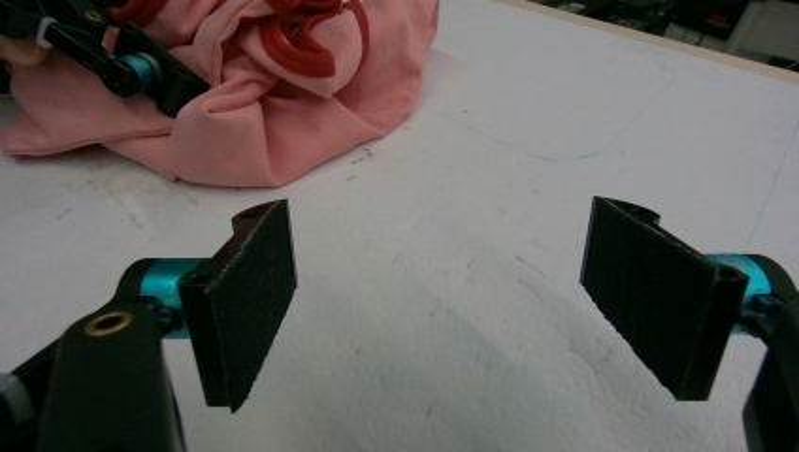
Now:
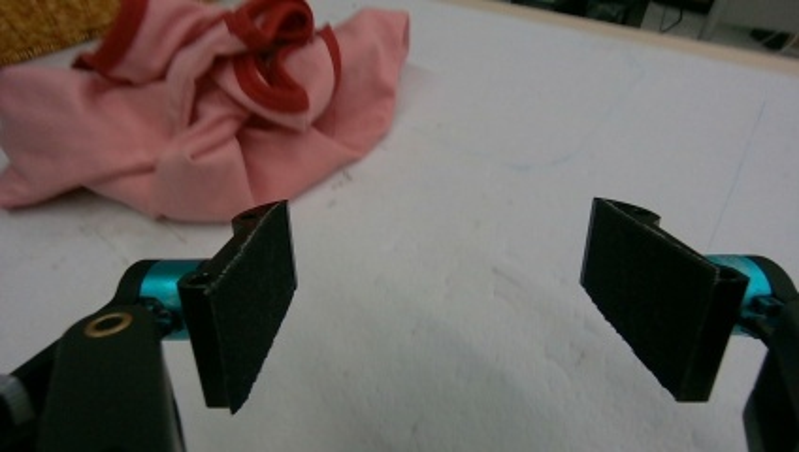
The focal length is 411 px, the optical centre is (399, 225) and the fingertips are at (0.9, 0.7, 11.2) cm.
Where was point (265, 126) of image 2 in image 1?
[288, 96]
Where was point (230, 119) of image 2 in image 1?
[254, 83]
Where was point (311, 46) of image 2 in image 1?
[340, 16]
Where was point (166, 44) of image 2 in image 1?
[197, 9]
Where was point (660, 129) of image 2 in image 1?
[693, 133]
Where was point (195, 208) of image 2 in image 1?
[210, 170]
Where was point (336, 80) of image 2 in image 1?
[363, 52]
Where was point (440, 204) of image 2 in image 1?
[463, 187]
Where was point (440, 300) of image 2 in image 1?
[460, 283]
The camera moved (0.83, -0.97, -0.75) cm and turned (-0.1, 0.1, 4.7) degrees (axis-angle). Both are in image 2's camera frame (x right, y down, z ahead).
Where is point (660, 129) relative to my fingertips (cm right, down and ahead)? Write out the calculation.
Match in image 1: (693, 133)
Lens distortion: small
Without the rotation = (693, 133) rotated by (0.1, -0.1, -4.7) degrees = (684, 109)
Parallax in x = 684 − 660 = 24 px
Pixels from centre = 684 − 399 = 285 px
Depth = (focal length × move right − pixels from centre × move ahead) / parallax = (411 × 0.83 − 285 × (-0.75)) / 24 = (341.13 − (-213.75)) / 24 = 554.88 / 24 = 23.1 cm
Right of the camera ≈ 14.8 cm
Down from the camera ≈ -5.5 cm
From the fingertips = (right, down, depth) − fingertips = (14.8, -5.5, 23.1) − (0.9, 0.7, 11.2) = (13.9, -6.2, 11.9) cm
Is that point where the fingertips would close? no
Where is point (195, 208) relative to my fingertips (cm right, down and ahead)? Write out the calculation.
Match in image 1: (210, 170)
Lens distortion: small
Without the rotation = (210, 170) rotated by (0.1, -0.1, -4.7) degrees = (205, 185)
Parallax in y = 185 − 208 = -23 px
Pixels from centre = 185 − 225 = -40 px
Depth = (focal length × move down − pixels from centre × move ahead) / parallax = (411 × (-0.97) − (-40) × (-0.75)) / (-23) = (-398.67 − 30) / (-23) = -428.67 / (-23) = 18.6 cm
Right of the camera = (x − centre x) × depth / focal length = (195 − 399) × 18.6 / 411 = -9.2 cm
Down from the camera = (y − centre y) × depth / focal length = (208 − 225) × 18.6 / 411 = -0.8 cm
From the fingertips = (right, down, depth) − fingertips = (-9.2, -0.8, 18.6) − (0.9, 0.7, 11.2) = (-10.1, -1.5, 7.4) cm
Is that point where the fingertips would close? no
